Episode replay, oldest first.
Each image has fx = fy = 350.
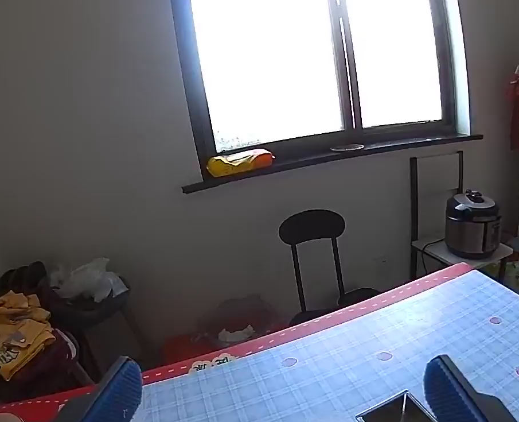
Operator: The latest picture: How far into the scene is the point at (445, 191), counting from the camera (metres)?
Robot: 1.69 m
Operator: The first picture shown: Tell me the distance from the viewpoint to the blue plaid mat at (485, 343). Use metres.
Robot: 0.55 m
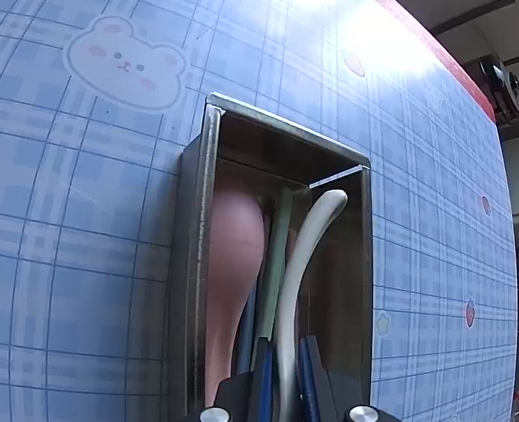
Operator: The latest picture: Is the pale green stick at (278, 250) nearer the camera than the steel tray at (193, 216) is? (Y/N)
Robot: N
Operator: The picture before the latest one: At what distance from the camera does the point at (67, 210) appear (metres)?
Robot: 1.20 m
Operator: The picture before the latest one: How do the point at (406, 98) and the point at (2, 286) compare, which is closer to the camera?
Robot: the point at (2, 286)
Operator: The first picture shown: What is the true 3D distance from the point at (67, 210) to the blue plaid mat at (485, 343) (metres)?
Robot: 1.36 m
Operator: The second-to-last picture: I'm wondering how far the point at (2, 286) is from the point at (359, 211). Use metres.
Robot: 1.50 m
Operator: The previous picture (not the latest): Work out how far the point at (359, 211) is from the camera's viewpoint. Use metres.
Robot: 1.57 m
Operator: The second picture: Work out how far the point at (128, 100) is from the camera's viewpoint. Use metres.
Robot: 0.16 m
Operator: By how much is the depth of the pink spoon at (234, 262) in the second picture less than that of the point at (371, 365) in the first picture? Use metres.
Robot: 0.42 m
